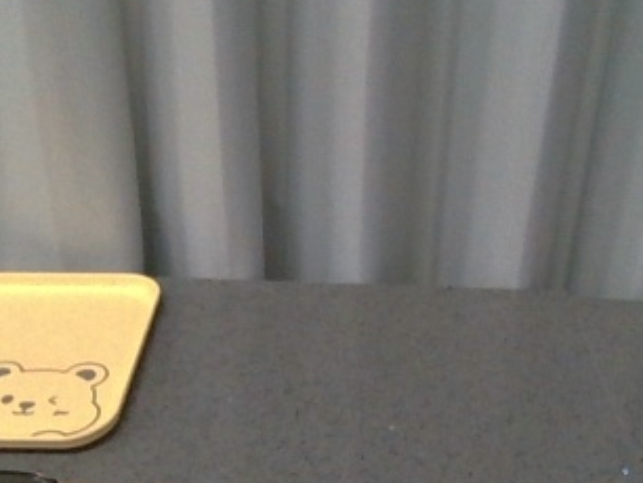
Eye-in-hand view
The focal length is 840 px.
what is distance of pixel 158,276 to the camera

The depth is 79.9 cm.

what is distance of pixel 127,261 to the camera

The depth is 77.2 cm.

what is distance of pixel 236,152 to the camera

The depth is 72.6 cm.

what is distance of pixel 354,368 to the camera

The depth is 63.2 cm.

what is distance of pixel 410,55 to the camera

The depth is 70.7 cm.

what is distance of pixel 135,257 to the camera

The depth is 77.8 cm.

